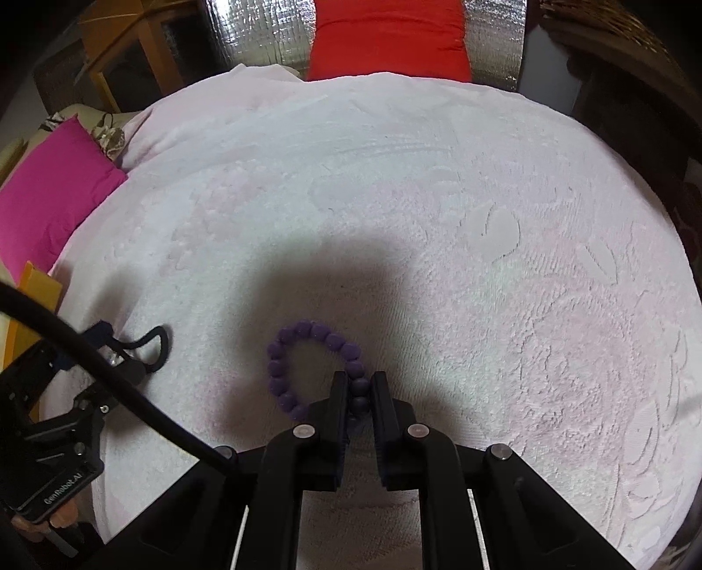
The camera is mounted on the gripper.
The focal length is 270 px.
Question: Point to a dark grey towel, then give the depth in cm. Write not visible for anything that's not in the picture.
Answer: not visible

Question: Give the pixel coordinates of the white towel. Write not visible for anything that's not in the picture.
Answer: <438, 219>

